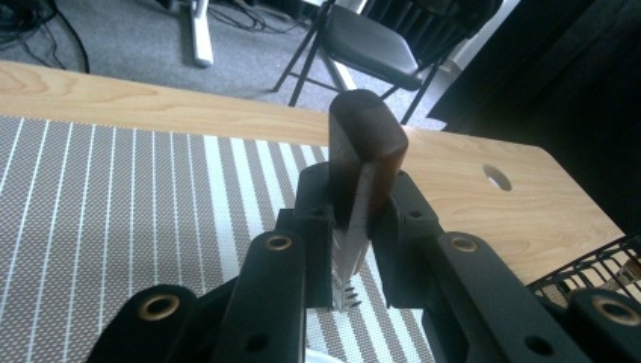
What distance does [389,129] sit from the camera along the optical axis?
0.236ft

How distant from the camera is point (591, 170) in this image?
1.212 meters

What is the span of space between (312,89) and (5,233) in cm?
142.7

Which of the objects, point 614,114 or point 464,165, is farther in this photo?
point 614,114

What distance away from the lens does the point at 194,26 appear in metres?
1.405

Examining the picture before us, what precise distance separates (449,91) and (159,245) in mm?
1498

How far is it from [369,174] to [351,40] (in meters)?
1.032

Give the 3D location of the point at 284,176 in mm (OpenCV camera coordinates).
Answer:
(-30, -5, 280)

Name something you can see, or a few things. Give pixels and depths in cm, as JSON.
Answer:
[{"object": "fork", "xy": [365, 142], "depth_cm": 7.1}, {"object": "placemat", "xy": [114, 197], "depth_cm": 20.4}]

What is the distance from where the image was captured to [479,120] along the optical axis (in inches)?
59.16

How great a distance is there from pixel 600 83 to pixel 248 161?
1.492 meters

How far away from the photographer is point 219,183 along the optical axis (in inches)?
9.67

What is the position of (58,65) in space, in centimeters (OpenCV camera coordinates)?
(-81.8, -36.2, 101.5)

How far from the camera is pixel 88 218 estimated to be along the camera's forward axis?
190 mm

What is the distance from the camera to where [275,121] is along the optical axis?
0.323 metres

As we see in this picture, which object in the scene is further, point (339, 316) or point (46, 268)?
point (339, 316)

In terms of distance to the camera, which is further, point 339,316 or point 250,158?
point 250,158

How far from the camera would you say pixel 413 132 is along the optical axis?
435mm
